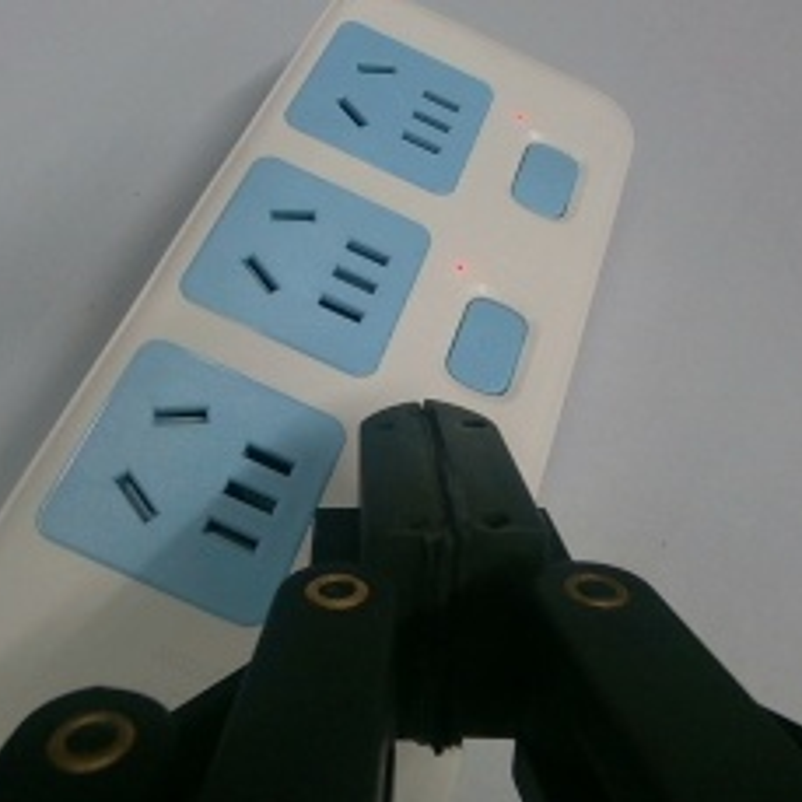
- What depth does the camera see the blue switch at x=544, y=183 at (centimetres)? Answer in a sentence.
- The depth is 14.8cm.
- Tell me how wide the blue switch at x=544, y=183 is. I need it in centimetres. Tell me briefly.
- The blue switch at x=544, y=183: about 1.1cm.
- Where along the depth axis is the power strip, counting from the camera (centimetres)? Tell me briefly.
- Maybe 12.9cm.
